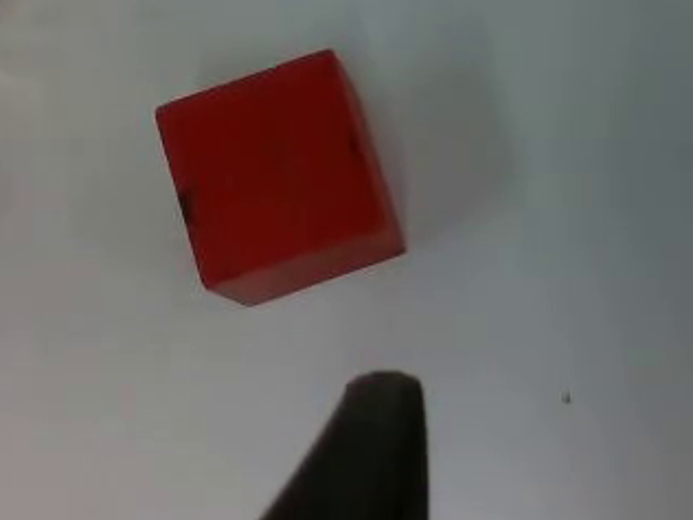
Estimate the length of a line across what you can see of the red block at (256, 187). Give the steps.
True size ≈ 5.0 cm
Edge pixels: (183, 212), (372, 149)
Apparent size = √((372 - 183)² + (212 - 149)²) = 199 px
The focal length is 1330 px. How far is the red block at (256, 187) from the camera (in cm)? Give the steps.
Distance from the camera = focal length · true size / apparent size = 1330 · 5.0 / 199 = 33.4 cm
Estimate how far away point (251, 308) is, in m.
0.38
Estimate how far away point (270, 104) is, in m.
0.34
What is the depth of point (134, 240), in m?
0.39
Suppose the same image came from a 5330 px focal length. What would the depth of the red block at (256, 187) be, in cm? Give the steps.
Distance from the camera = focal length · true size / apparent size = 5330 · 5.0 / 199 = 133.9 cm
